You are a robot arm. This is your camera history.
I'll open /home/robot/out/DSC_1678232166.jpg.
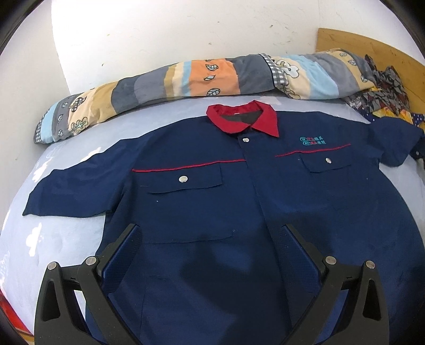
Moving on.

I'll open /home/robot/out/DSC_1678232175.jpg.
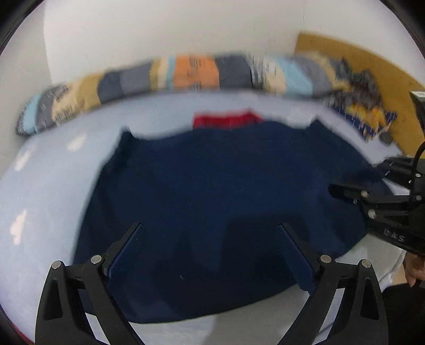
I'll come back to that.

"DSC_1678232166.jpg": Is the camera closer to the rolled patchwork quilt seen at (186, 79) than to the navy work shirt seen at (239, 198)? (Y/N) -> N.
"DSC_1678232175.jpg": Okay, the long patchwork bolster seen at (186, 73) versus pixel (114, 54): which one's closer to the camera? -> The long patchwork bolster seen at (186, 73).
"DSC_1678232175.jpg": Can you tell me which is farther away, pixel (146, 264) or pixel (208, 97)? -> Pixel (208, 97).
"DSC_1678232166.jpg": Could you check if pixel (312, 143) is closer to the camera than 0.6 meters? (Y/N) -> Y.
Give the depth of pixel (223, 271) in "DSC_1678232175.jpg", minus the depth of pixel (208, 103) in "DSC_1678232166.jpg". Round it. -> -0.36 meters.
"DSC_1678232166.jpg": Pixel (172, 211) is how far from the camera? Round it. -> 0.23 meters.
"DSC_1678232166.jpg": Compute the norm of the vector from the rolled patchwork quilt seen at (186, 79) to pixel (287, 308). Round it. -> 0.63 meters.
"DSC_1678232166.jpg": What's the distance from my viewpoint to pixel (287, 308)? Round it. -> 0.12 meters.
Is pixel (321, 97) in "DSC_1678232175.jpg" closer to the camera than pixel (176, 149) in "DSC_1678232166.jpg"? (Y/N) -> N.
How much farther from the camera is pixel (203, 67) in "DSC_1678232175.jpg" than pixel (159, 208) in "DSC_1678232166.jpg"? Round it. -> 0.27 meters.
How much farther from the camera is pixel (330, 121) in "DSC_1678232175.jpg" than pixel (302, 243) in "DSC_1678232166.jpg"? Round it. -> 0.38 meters.
